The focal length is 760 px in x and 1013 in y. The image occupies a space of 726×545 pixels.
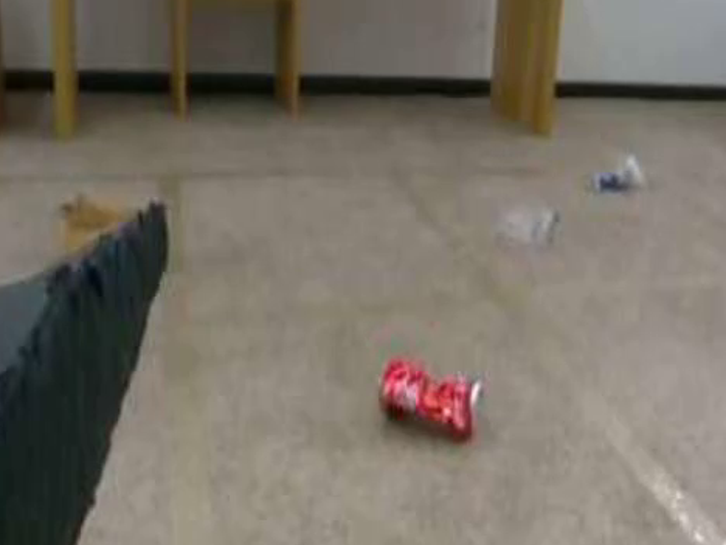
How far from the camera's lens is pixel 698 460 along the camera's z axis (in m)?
0.957

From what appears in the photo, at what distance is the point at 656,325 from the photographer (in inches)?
49.94

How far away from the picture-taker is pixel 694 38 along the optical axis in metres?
2.845

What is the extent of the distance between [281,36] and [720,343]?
60.94 inches

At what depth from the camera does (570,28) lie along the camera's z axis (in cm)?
270.2

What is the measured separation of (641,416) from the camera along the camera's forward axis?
1.032m

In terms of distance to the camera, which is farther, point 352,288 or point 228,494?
point 352,288

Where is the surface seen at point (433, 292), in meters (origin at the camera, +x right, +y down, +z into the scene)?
(0.127, 0.025, 1.332)

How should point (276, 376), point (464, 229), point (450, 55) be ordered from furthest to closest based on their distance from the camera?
point (450, 55)
point (464, 229)
point (276, 376)

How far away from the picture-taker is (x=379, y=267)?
54.87 inches

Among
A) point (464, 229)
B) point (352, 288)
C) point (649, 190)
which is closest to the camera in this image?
point (352, 288)

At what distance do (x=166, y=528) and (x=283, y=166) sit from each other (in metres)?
1.108

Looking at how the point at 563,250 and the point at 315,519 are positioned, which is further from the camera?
the point at 563,250

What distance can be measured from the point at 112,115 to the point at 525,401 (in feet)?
4.795

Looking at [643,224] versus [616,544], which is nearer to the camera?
[616,544]

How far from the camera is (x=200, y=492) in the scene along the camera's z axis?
86.9 centimetres

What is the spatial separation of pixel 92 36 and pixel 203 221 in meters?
1.024

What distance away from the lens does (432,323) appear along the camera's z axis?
1.233 meters

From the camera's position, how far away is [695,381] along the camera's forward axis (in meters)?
1.119

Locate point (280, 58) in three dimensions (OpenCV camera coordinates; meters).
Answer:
(-0.258, -0.513, 2.401)

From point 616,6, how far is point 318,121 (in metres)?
1.256

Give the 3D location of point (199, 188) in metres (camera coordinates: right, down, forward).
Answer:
(-0.357, -0.141, 1.692)

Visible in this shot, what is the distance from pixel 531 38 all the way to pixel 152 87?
118.1 centimetres
